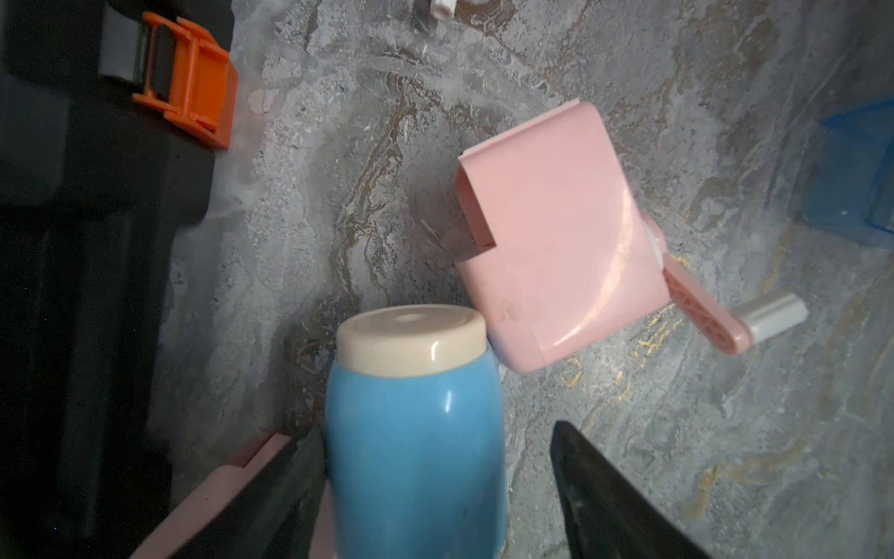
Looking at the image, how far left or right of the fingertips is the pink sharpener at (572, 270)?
right by 0.045 meters

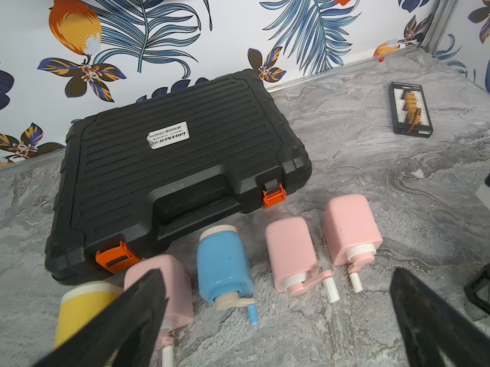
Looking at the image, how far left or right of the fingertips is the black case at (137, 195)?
left by 0.196 meters

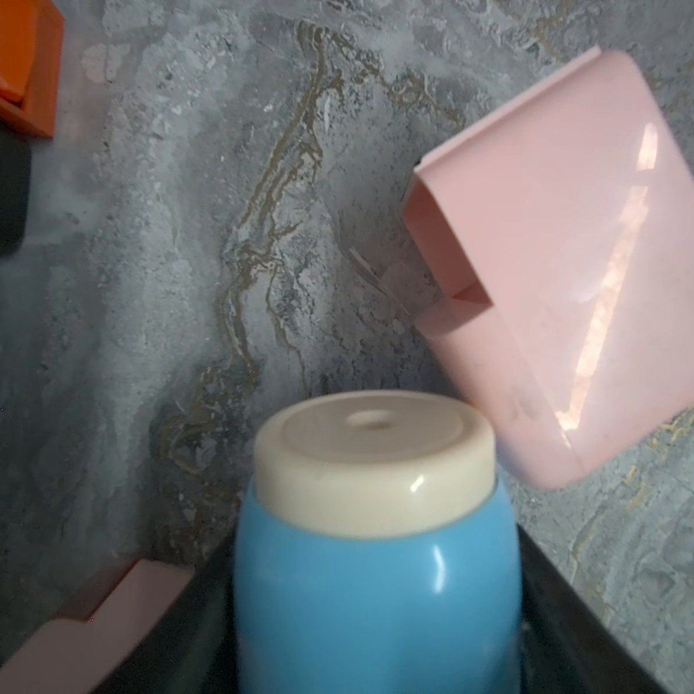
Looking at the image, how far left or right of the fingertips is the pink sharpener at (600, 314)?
right by 0.046 meters

